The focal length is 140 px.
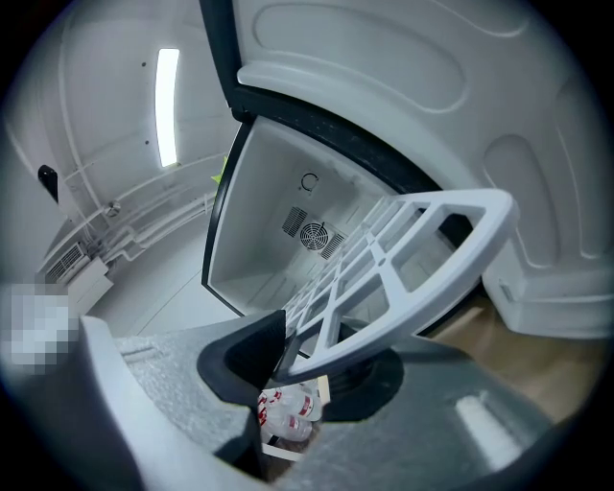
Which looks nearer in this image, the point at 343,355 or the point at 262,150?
the point at 343,355

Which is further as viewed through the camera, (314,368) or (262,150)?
(262,150)

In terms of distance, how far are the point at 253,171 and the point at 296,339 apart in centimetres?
24.3

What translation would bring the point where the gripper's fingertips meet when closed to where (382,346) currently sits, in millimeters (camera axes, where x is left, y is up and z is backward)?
(-38, 11, 59)

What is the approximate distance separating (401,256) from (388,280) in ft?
0.057

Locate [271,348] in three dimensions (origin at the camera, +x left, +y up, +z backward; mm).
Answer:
(23, -71, -83)

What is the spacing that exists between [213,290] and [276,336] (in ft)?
1.030

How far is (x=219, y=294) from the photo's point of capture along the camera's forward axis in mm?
315

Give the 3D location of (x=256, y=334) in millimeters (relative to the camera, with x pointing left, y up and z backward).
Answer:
(26, -49, -67)

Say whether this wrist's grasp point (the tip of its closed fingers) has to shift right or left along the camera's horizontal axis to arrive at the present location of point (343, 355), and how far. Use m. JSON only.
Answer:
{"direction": "right", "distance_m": 0.023}

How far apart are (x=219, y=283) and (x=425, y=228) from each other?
40.9 centimetres

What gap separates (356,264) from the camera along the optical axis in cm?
10.0

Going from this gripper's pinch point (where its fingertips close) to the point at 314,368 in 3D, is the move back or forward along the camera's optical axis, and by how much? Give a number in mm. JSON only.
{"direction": "back", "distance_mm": 48}

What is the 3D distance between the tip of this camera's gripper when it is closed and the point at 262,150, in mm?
227

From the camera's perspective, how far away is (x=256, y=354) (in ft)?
0.221

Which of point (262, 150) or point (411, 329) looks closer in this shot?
point (411, 329)

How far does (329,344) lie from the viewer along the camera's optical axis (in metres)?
0.063

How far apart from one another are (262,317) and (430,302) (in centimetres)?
8.5

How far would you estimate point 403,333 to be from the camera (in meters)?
0.043

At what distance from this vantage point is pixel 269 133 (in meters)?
0.168

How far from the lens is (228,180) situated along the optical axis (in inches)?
7.87

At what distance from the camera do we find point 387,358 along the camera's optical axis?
0.048m

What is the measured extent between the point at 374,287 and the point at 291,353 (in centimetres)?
7.2

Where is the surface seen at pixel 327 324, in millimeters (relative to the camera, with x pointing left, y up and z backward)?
(-12, -47, -76)

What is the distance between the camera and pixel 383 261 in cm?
7.4
